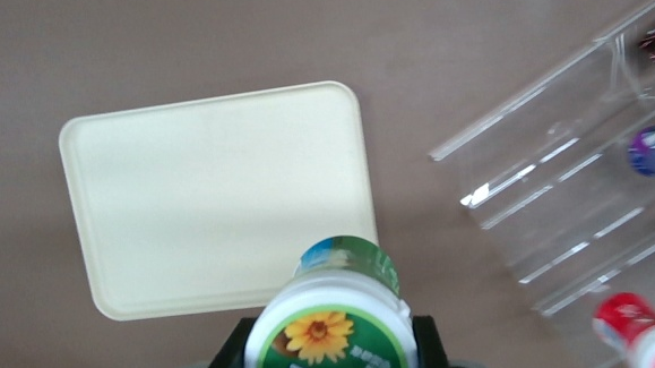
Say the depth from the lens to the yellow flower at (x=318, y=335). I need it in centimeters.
It's 13.1cm away.
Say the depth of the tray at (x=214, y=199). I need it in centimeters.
It's 55.4cm away.
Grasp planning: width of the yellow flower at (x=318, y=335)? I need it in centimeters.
About 1.7cm, judging by the image.
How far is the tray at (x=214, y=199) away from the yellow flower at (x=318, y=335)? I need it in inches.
Approximately 18.1in.
